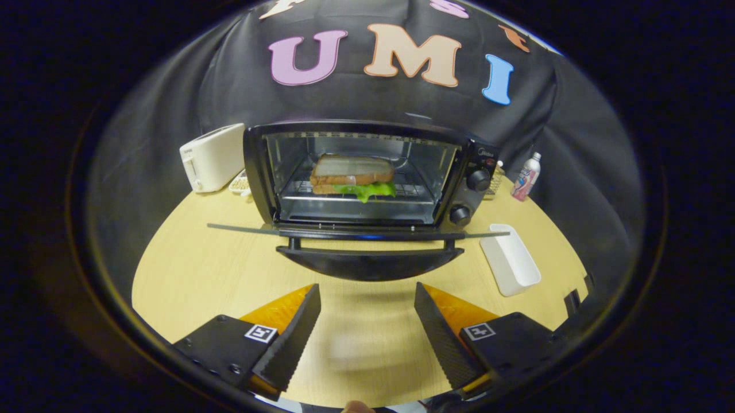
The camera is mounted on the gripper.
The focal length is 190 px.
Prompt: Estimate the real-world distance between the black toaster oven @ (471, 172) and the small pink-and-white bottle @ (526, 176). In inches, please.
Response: 17.2

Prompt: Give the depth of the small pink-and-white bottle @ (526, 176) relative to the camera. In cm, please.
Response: 44.9

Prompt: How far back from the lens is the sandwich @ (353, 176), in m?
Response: 0.248

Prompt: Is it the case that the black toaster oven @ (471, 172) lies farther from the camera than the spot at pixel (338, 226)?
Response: No.

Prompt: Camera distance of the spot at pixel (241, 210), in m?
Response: 0.318

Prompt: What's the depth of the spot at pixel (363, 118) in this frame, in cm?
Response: 60.2

